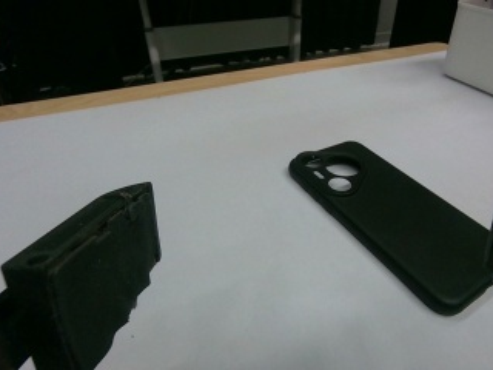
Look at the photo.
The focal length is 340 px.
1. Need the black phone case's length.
It's 6.4 inches long.
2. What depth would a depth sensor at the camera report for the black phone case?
About 8.9 inches from the camera.
